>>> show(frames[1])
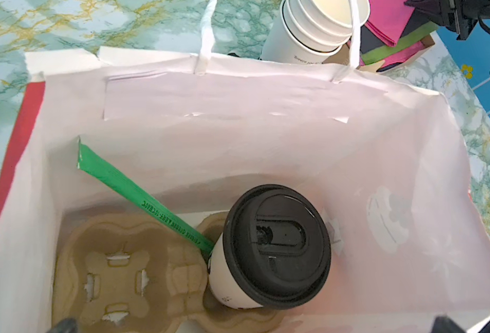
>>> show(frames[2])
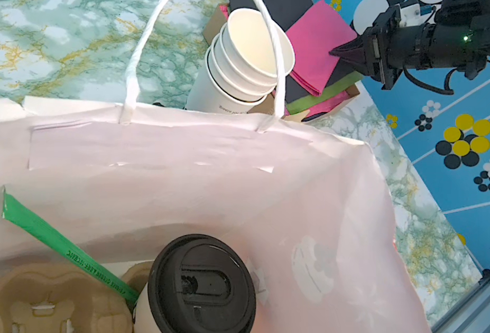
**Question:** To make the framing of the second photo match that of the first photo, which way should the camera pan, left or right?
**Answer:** left

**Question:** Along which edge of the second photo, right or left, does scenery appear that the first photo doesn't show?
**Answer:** right

